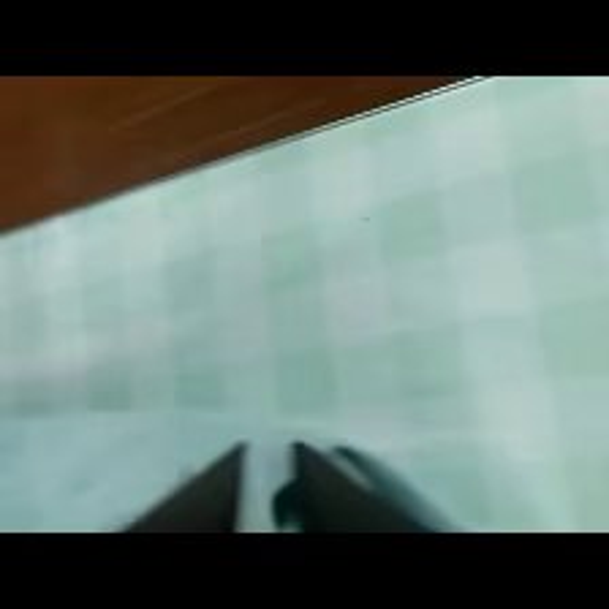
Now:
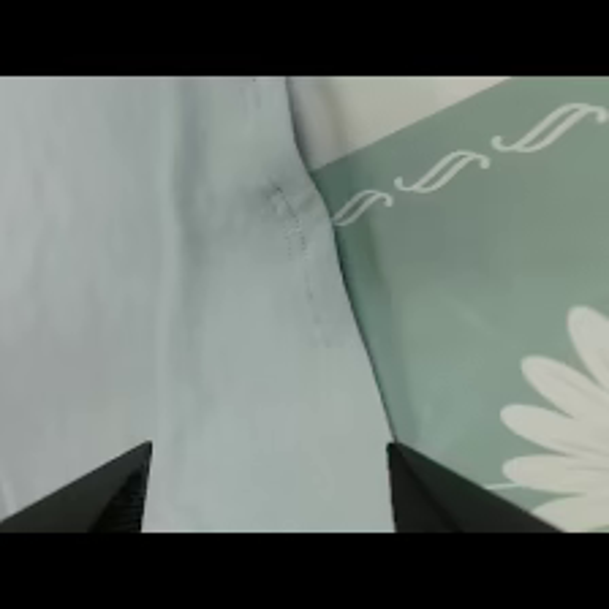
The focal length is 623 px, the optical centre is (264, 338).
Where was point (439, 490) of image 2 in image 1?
on the gripper
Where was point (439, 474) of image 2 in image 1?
on the gripper
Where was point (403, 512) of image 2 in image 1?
on the gripper
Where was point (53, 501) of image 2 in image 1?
on the gripper
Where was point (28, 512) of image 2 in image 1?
on the gripper
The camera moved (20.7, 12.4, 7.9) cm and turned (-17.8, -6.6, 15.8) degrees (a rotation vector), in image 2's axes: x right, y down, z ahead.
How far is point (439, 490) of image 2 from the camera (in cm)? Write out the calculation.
Same point in image 1: it moves with the camera, so can't triangulate
Depth ≈ 15.6 cm
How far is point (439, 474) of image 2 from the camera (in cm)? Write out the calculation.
Same point in image 1: it moves with the camera, so can't triangulate
Depth ≈ 16.7 cm
